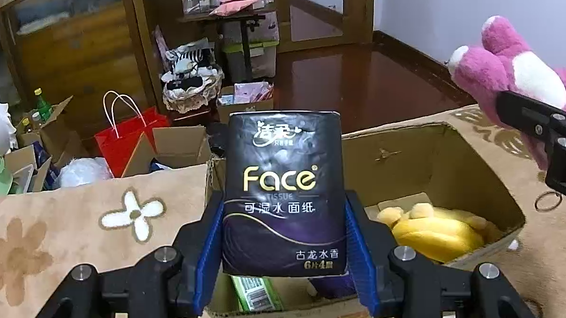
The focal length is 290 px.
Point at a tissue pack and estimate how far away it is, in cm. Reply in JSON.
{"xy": [283, 192], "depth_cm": 10.1}
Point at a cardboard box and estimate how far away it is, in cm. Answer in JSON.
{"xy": [469, 159], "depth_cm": 23.8}
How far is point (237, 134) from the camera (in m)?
0.110
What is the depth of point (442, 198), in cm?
28.8
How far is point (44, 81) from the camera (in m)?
1.057
